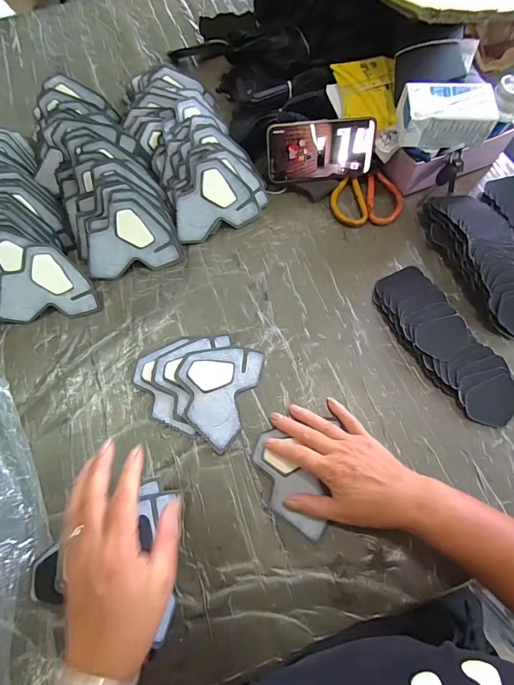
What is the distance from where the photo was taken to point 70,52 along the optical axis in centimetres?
68.5

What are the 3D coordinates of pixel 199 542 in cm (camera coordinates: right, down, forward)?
(-6.0, 21.0, 36.7)

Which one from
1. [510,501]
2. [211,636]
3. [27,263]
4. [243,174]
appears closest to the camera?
[211,636]

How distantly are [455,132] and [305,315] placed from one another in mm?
292

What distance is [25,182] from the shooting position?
48.0cm

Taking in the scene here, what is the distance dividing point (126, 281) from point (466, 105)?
1.621ft

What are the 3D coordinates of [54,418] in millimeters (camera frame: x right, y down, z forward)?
(-246, 92, 422)

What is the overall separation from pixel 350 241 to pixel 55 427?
1.515ft

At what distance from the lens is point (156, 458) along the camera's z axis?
0.405 metres

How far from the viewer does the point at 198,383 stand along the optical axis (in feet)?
1.395

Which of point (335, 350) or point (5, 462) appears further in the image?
point (335, 350)

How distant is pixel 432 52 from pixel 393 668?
66.2 cm

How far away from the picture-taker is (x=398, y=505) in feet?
1.056

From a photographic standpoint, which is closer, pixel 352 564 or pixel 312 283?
pixel 352 564

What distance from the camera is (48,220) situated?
1.618 feet

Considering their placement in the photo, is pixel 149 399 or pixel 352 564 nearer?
pixel 352 564

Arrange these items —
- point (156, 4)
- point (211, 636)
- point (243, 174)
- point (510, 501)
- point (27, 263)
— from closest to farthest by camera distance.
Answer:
point (211, 636) → point (510, 501) → point (27, 263) → point (243, 174) → point (156, 4)

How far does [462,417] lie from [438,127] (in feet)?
1.166

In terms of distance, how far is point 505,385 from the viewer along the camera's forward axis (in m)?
0.414

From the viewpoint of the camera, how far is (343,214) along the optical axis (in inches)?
20.29

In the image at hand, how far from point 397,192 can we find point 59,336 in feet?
1.723

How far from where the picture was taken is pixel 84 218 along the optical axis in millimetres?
477

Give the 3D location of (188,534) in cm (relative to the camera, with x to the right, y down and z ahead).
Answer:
(-7.2, 20.3, 36.9)
